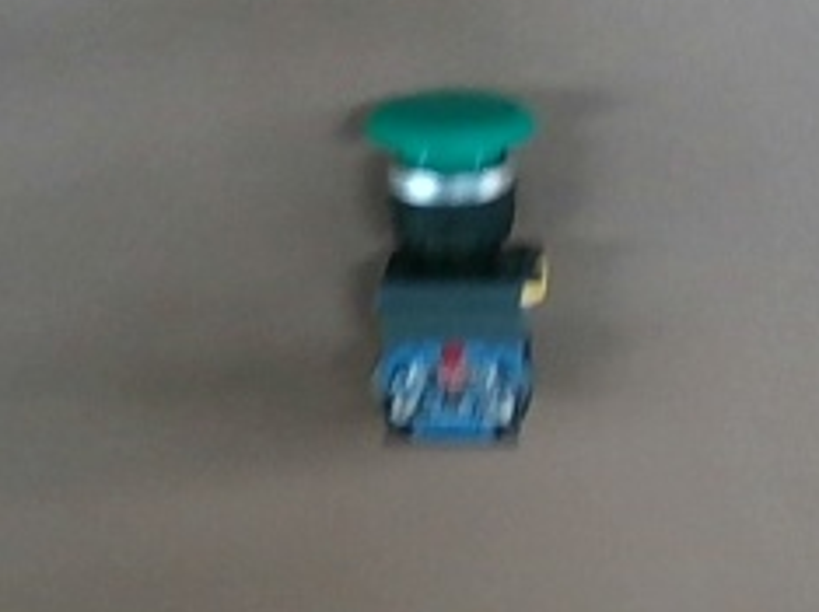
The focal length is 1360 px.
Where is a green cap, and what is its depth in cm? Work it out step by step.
Location: (439, 127)
Edges: (369, 132), (530, 132)
Span in pixels = 530 - 369 = 161 px
Real span ≈ 3.7 cm
Depth = focal length × real span / span in pixels = 1360 × 3.7 / 161 = 31.3 cm
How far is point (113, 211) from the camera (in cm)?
33.6
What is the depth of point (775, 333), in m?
0.333
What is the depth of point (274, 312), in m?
0.340
